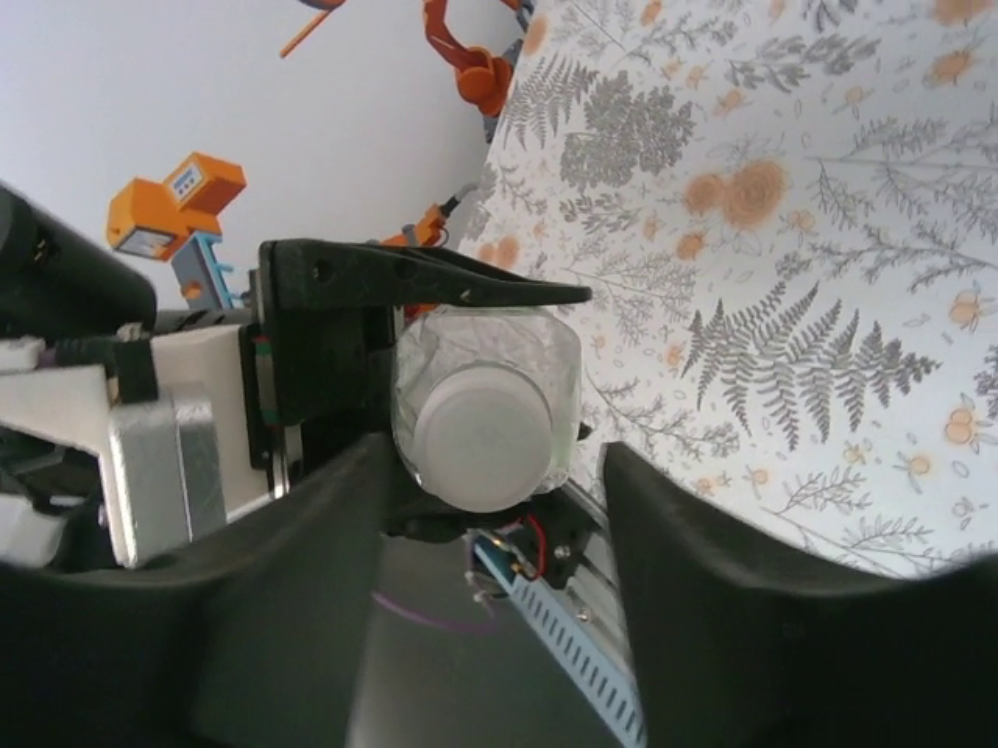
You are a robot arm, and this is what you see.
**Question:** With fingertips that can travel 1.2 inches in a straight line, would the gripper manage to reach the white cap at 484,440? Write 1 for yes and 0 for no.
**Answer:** 1

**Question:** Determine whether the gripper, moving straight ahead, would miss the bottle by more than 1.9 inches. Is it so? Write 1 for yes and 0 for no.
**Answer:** 0

